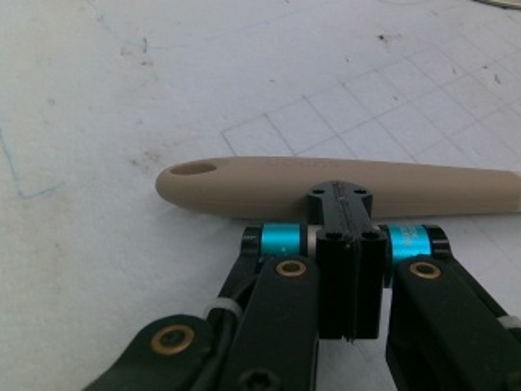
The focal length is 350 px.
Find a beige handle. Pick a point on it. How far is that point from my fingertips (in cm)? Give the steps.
Where the fingertips would meet: at (331, 218), depth: about 11.4 cm
Beige handle: at (241, 188), depth: about 9.6 cm
Ahead = object depth - fingertip depth = 9.6 - 11.4 = -1.8 cm
Right of the fingertips: about -2.6 cm
Down from the fingertips: about -0.9 cm
Straight-line distance = sqrt(ahead^2 + right^2 + down^2) = sqrt((-1.8)^2 + (-2.6)^2 + (-0.9)^2) = 3.3 cm
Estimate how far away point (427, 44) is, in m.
0.179
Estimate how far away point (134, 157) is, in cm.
12.9
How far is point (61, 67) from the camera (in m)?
0.151
